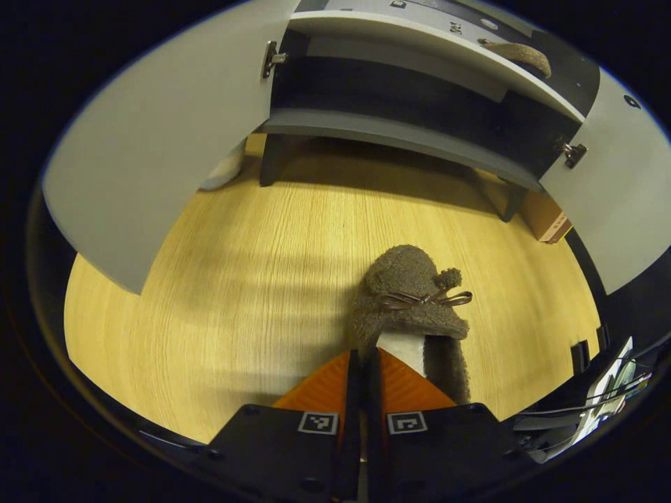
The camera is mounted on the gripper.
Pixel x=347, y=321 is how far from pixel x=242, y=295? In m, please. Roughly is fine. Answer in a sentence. The direct distance between pixel x=242, y=295 and pixel x=347, y=321 works out to 0.09 meters.
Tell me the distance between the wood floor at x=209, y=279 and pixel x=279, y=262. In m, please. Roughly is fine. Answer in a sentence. From the wood floor at x=209, y=279 to pixel x=279, y=262 it is 0.07 meters.
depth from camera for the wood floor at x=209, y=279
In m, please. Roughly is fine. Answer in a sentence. The scene depth at the wood floor at x=209, y=279 is 0.18 meters.
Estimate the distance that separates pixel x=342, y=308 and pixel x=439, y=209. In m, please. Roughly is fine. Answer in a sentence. Pixel x=342, y=308 and pixel x=439, y=209 sit about 0.19 meters from each other.
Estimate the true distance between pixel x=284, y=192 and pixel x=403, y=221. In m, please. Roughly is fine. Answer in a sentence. As the crow flies, pixel x=284, y=192 to pixel x=403, y=221 is 0.14 meters.
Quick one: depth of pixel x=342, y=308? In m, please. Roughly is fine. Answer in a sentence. Pixel x=342, y=308 lies at roughly 0.18 meters from the camera.
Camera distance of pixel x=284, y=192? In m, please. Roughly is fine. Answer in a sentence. The distance from the camera to pixel x=284, y=192 is 0.25 meters.
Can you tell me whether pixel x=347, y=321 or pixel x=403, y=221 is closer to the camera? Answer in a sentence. Pixel x=347, y=321 and pixel x=403, y=221 differ in depth, and the closer of them is pixel x=347, y=321.
